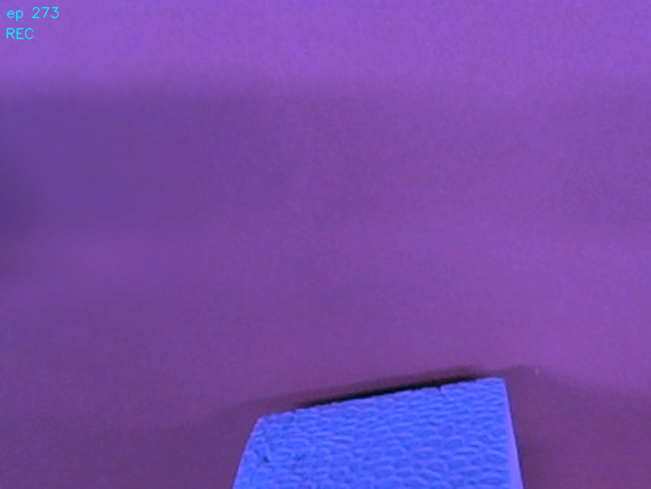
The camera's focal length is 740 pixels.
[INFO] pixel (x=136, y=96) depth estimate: 17.2 centimetres
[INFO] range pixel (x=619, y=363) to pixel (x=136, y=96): 12.8 centimetres
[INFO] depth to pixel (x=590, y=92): 15.4 centimetres
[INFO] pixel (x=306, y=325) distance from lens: 18.2 centimetres
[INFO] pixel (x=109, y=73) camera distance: 17.2 centimetres
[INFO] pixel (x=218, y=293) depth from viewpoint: 18.4 centimetres
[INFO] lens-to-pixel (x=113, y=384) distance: 19.7 centimetres
